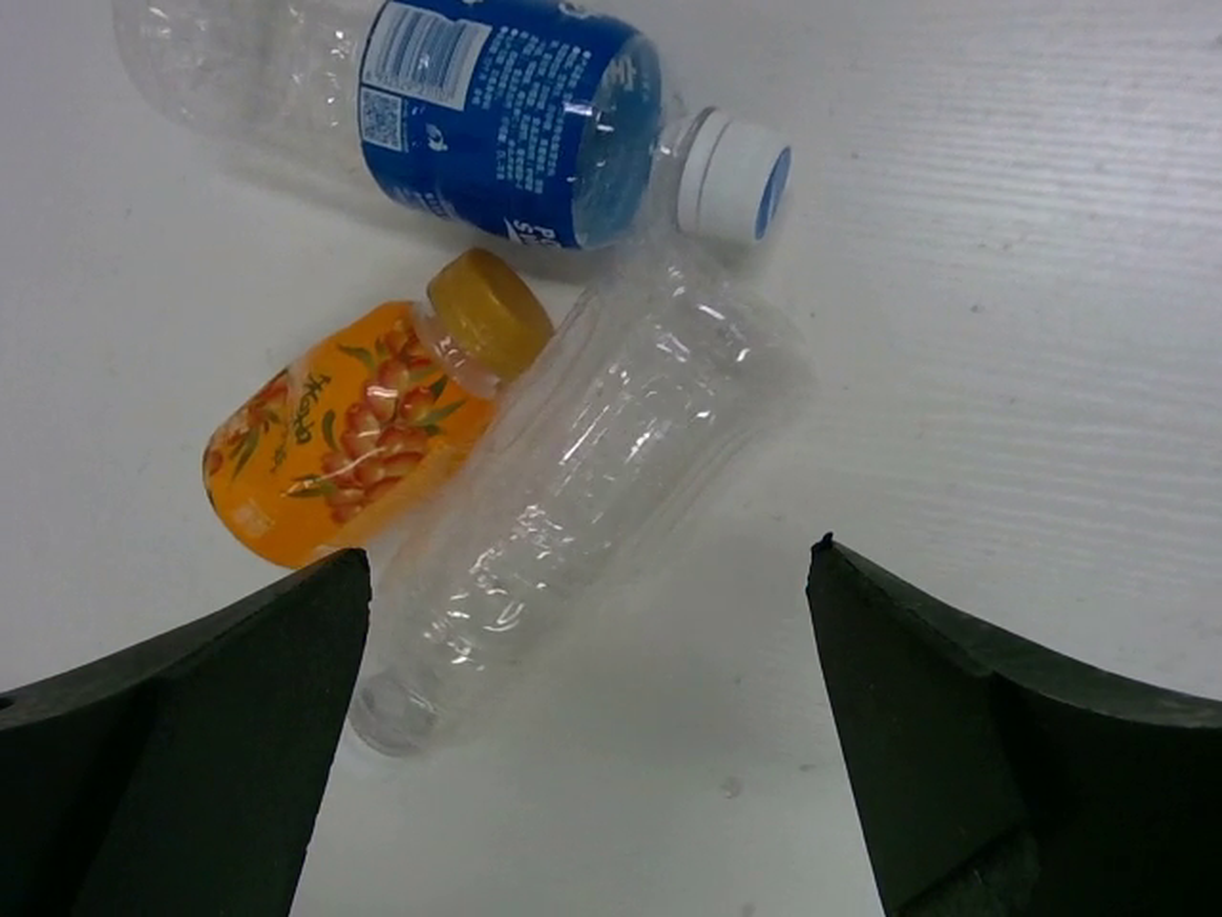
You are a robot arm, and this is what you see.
Planning a pinch grasp on the bottle at pixel 358,428: how wide is it?
56 mm.

Estimate the actual length of the bottle at pixel 358,428.
118 mm.

depth check: the bottle at pixel 358,428 vs the blue label at pixel 478,86, which is farther
The bottle.

